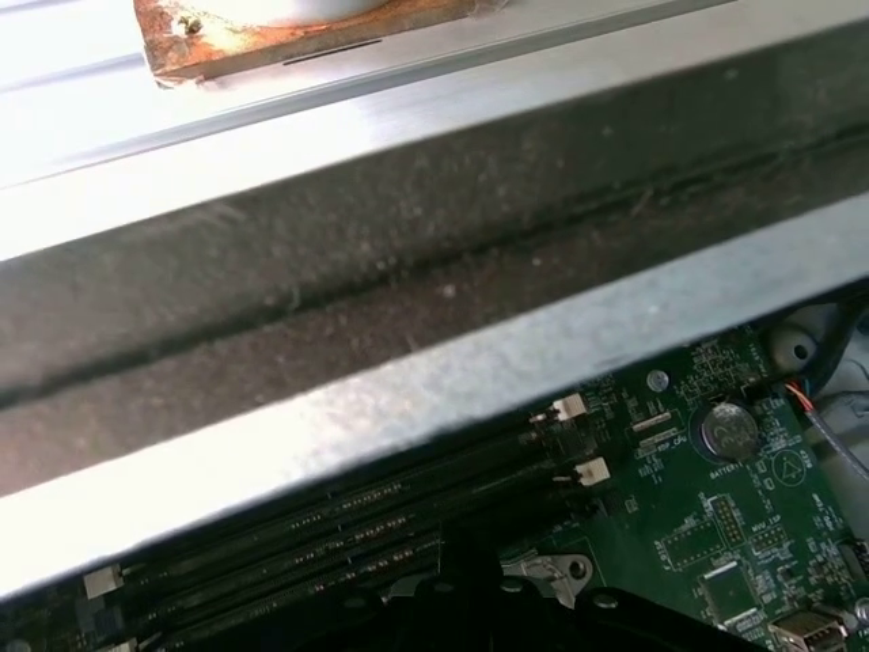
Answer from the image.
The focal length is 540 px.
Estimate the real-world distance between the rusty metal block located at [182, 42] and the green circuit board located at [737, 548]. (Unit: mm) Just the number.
284
